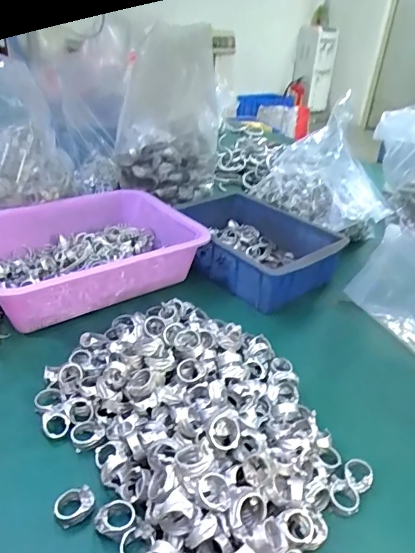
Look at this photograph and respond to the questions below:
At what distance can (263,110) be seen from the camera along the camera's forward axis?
2.455 m

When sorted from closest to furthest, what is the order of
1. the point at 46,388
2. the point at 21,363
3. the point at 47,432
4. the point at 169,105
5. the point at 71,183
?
1. the point at 47,432
2. the point at 46,388
3. the point at 21,363
4. the point at 71,183
5. the point at 169,105

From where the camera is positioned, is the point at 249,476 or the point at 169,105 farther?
the point at 169,105

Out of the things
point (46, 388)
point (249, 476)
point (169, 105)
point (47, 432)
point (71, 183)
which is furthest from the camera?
point (169, 105)

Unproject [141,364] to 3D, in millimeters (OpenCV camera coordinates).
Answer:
(-65, 87, 437)

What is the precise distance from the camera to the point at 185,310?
56.8 centimetres

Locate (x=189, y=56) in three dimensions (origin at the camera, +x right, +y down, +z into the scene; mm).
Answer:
(-35, -419, 845)

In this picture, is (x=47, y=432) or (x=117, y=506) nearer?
(x=117, y=506)

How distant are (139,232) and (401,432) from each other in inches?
17.57

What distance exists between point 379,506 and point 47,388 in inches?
12.75

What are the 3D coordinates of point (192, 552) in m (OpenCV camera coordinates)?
(-0.011, 0.195, 0.313)

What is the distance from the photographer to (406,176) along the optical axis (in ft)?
2.901

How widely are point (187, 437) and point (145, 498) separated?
0.057 meters

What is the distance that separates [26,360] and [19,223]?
241mm

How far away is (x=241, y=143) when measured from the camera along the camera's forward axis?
1158 millimetres

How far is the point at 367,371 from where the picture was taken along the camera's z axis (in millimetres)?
541

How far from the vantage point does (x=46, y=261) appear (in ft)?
1.986

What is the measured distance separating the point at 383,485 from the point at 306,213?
1.487 ft

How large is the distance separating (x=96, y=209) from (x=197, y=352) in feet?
1.239

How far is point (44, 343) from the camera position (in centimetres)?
51.6

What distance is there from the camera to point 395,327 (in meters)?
0.598

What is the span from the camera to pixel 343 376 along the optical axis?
1.732 ft
